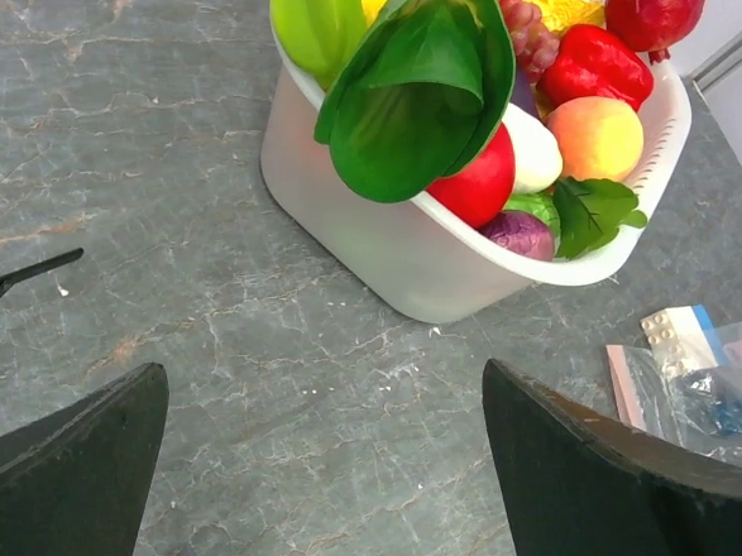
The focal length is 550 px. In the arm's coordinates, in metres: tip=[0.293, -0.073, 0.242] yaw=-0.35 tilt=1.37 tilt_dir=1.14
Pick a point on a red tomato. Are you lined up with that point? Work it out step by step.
Red tomato: at (472, 192)
Spot straight below the gripper: (201, 492)
Offset right in the image ≈ 0.125 m
Offset up in the image ≈ 0.156 m
Image right, in the arm's axes = (cos(yaw), sin(yaw)) = (cos(-0.35), sin(-0.35)) = (0.939, -0.343)
Image up, in the arm's axes = (-sin(yaw), cos(yaw)) = (0.343, 0.939)
Move = offset right · image right + offset up · image up = 0.125 · (0.939, -0.343) + 0.156 · (0.343, 0.939) = (0.171, 0.104) m
Goal = tip + move = (0.293, -0.073) + (0.171, 0.104) = (0.464, 0.031) m
Distance to move = √(0.171² + 0.104²) = 0.200 m
Lined up (within 0.02 m)? 0.200 ≥ 0.02, so no
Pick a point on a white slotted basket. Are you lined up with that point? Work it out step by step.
White slotted basket: at (434, 268)
Spot straight below the gripper: (201, 492)
Offset right in the image ≈ 0.126 m
Offset up in the image ≈ 0.133 m
Image right, in the arm's axes = (cos(yaw), sin(yaw)) = (cos(-0.35), sin(-0.35)) = (0.939, -0.343)
Image up, in the arm's axes = (-sin(yaw), cos(yaw)) = (0.343, 0.939)
Move = offset right · image right + offset up · image up = 0.126 · (0.939, -0.343) + 0.133 · (0.343, 0.939) = (0.164, 0.082) m
Goal = tip + move = (0.293, -0.073) + (0.164, 0.082) = (0.457, 0.009) m
Distance to move = √(0.164² + 0.082²) = 0.183 m
Lined up (within 0.02 m)? 0.183 ≥ 0.02, so no
